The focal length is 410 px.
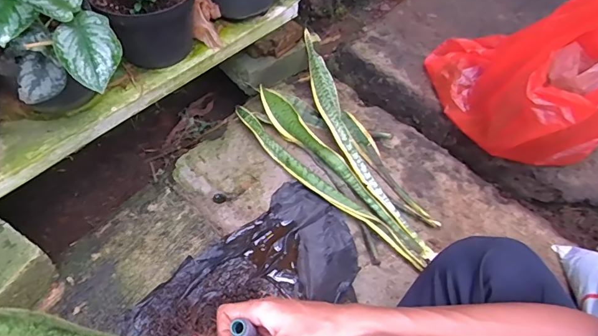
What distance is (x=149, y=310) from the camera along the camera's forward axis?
626 mm

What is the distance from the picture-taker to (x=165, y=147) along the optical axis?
3.098ft

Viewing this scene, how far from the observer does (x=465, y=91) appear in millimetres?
913

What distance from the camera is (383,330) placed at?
15.25 inches

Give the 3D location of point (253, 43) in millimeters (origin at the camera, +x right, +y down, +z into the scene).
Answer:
(-94, -256, 829)

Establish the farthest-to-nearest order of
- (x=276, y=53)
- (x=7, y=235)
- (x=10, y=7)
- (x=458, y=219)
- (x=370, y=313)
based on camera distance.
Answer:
(x=276, y=53) → (x=458, y=219) → (x=7, y=235) → (x=10, y=7) → (x=370, y=313)

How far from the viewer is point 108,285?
651mm

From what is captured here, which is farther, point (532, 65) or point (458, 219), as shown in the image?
point (458, 219)

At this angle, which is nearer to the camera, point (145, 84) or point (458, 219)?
point (145, 84)

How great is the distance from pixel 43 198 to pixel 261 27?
58.7 centimetres

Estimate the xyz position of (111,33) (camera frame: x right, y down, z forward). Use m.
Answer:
(-0.213, -0.153, 0.451)

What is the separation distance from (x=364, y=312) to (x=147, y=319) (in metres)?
0.383

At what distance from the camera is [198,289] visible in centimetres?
65.1

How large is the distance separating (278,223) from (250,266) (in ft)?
0.300

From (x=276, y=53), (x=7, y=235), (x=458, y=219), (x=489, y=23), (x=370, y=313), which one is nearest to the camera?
(x=370, y=313)

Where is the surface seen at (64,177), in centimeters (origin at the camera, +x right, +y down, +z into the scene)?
(-51.9, 2.1, 87.8)

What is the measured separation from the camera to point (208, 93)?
100.3 centimetres

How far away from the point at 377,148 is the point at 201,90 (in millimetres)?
455

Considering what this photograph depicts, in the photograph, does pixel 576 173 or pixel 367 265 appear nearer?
pixel 367 265

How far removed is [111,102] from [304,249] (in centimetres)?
40.9

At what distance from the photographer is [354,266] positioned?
2.141ft

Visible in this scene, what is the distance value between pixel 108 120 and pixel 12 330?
507mm

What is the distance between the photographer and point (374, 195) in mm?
768
